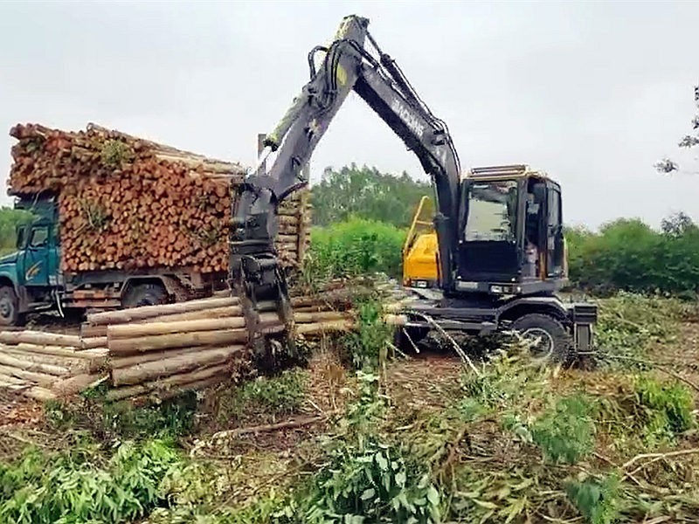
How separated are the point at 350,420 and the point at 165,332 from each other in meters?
1.99

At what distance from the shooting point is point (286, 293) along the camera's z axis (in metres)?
7.02

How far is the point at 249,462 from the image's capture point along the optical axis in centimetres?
525

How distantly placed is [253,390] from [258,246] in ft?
4.30

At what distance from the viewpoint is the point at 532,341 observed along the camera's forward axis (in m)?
8.48

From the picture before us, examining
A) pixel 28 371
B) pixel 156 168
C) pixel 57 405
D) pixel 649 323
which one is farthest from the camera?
pixel 649 323

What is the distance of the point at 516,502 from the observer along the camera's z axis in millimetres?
3941

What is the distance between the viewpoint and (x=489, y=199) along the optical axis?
9.60 m

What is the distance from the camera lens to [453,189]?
33.0 ft

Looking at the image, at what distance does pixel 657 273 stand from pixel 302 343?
14743 millimetres

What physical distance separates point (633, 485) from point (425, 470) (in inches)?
42.7

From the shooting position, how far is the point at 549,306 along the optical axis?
31.0 feet

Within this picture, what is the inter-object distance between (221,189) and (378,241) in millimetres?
8506

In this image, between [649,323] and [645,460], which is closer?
[645,460]

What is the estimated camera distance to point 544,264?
9852 millimetres

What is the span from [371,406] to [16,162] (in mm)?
10263

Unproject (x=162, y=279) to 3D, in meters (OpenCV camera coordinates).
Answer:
(-2.74, 0.26, 11.62)

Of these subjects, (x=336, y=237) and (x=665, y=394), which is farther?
(x=336, y=237)

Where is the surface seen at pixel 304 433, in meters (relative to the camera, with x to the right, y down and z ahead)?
(-0.35, 1.32, 6.09)

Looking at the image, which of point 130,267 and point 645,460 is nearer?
point 645,460

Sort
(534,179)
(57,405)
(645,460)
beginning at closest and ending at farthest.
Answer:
(645,460)
(57,405)
(534,179)

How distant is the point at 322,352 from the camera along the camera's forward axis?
23.6 feet

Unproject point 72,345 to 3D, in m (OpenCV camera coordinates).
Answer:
(-3.05, 0.92, 8.76)
